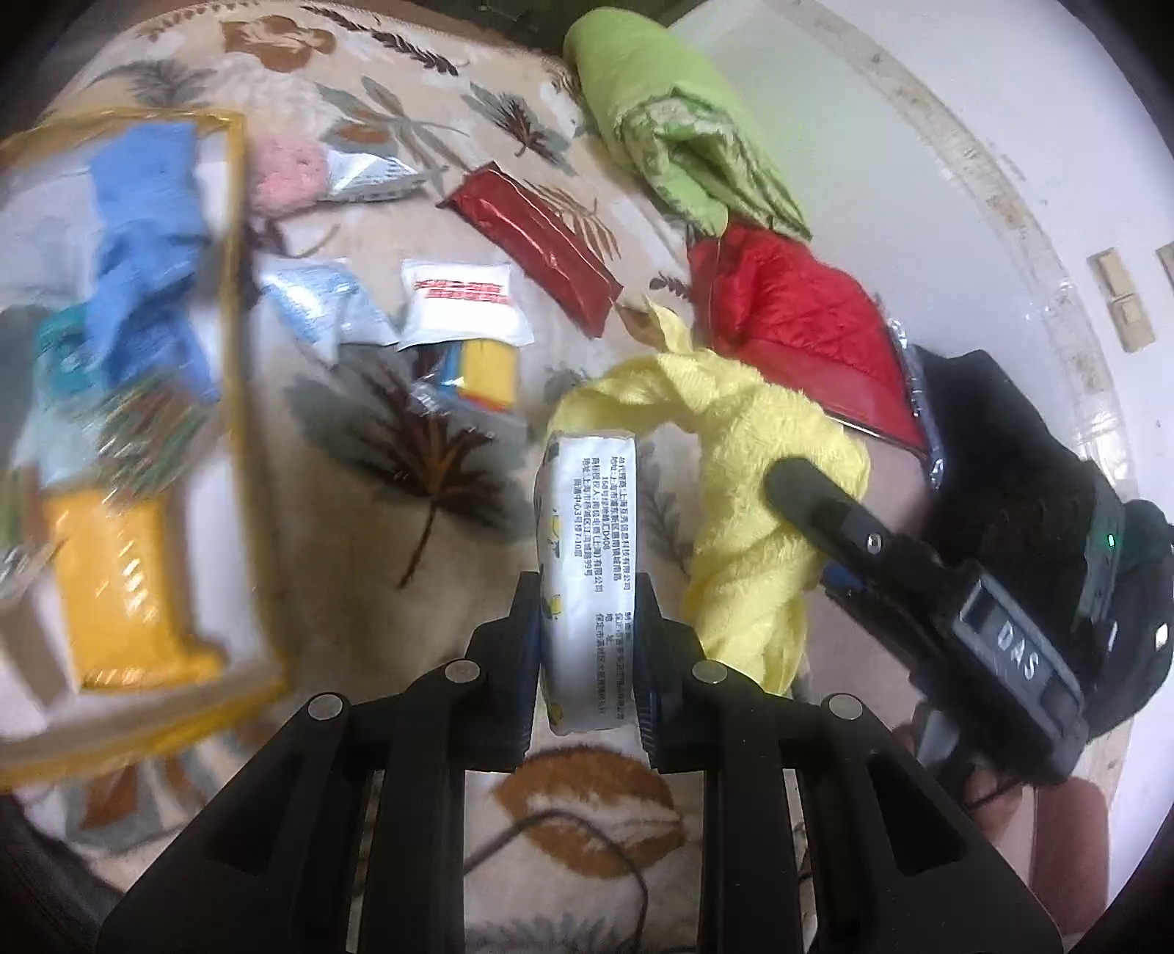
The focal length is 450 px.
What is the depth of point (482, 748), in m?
0.064
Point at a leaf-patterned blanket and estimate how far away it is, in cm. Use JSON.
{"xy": [366, 557], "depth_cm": 18.4}
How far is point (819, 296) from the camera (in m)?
0.433
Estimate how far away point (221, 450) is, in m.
0.143
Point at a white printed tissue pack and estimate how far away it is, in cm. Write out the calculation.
Location: (591, 557)
Edge pixels: (540, 584), (635, 583)
Apparent size = √((635 - 540)² + (584 - 583)²) = 95 px
Physical size ≈ 2.1 cm
Distance = focal length × physical size / apparent size = 450 × 2.1 / 95 = 9.9 cm
